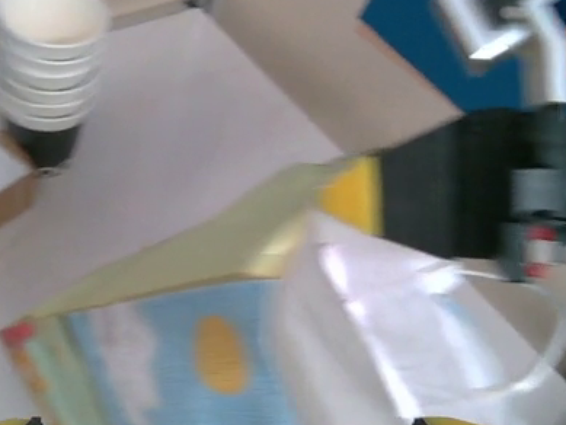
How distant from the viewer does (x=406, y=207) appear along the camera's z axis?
255 millimetres

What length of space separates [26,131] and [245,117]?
1.014 ft

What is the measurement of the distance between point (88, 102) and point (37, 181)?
0.118 m

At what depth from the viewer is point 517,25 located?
247mm

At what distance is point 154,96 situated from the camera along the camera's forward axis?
0.701 m

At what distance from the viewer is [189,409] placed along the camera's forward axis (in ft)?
0.746

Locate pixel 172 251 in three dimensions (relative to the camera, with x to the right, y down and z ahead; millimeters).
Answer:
(-52, 18, 263)

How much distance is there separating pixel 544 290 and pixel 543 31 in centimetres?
55.3

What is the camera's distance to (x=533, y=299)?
0.739 m

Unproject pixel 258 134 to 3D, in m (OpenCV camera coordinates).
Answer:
(-0.033, -0.098, 0.730)

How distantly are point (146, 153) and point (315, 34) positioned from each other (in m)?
0.297

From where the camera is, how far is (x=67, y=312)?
28.7cm

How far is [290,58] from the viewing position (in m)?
0.826

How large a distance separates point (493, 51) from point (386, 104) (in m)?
0.511

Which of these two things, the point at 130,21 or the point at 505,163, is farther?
the point at 130,21

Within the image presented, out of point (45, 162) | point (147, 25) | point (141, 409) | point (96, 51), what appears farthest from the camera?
point (147, 25)

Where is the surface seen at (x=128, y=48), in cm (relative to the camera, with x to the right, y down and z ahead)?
(-20.1, -21.3, 73.2)

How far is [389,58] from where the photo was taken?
72.9 centimetres

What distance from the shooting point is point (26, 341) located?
0.347m

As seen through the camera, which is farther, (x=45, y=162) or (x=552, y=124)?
(x=45, y=162)

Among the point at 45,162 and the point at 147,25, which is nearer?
the point at 45,162

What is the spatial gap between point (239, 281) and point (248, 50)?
2.390 feet

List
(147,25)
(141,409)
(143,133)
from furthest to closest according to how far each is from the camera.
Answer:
(147,25), (143,133), (141,409)
